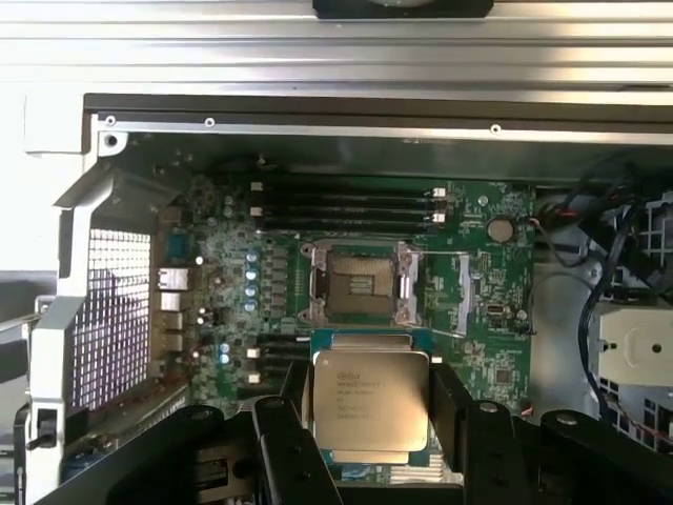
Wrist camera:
Input: Depth check: which is nearer the camera, the spot at pixel (x=657, y=472) or the cpu at (x=371, y=398)?
a. the spot at pixel (x=657, y=472) b. the cpu at (x=371, y=398)
Output: a
Input: is the spot at pixel (x=349, y=138) nearer to camera compared to the spot at pixel (x=528, y=363)
a. No b. Yes
Output: b
Input: What is the distance between the camera and the spot at pixel (x=396, y=127)?
a. 199 millimeters b. 55 millimeters c. 105 millimeters
Output: a
Input: Work out how far the spot at pixel (x=358, y=273) is from the camera's viewpoint.
a. 192 millimeters b. 348 millimeters
Output: b
Input: The spot at pixel (x=342, y=143) — depth?
a. 225 millimeters b. 371 millimeters c. 83 millimeters d. 137 millimeters
Output: a
Input: distance from camera to the spot at pixel (x=225, y=85)?
a. 146 millimeters b. 235 millimeters c. 376 millimeters d. 91 millimeters
Output: c
Input: Kindly provide the distance between the spot at pixel (x=342, y=143) and the cpu at (x=371, y=398).
a. 46 millimeters b. 81 millimeters c. 142 millimeters d. 249 millimeters
Output: c
Input: Not the pixel distance, the real one: how far is the spot at pixel (x=528, y=363) from the spot at pixel (x=358, y=273)?
a. 1026 millimeters b. 299 millimeters c. 161 millimeters d. 554 millimeters
Output: c
